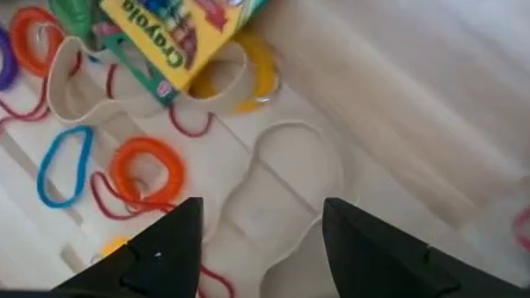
Operator: Which image half, left or right, should the arm drop a lid in so it shares a side with the orange coil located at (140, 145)?
Robot: left
Operator: To separate the orange coil from the gripper, is it good advice to move the orange coil toward the camera image's left?
Robot: yes
